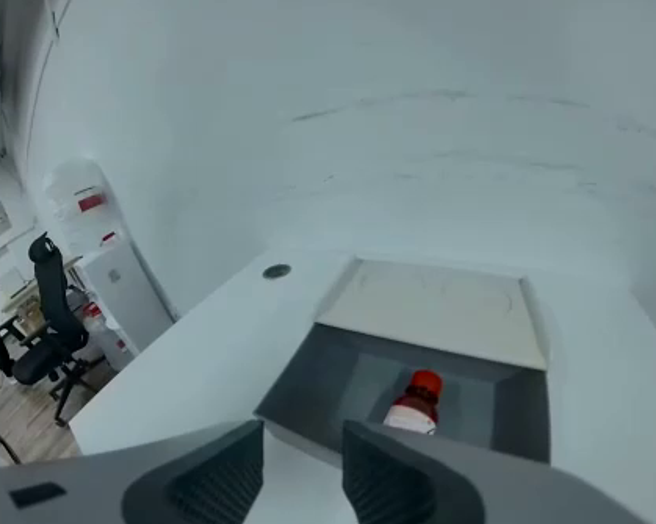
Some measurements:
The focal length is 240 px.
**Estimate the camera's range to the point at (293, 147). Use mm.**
480mm

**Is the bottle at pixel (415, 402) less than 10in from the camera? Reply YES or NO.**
YES

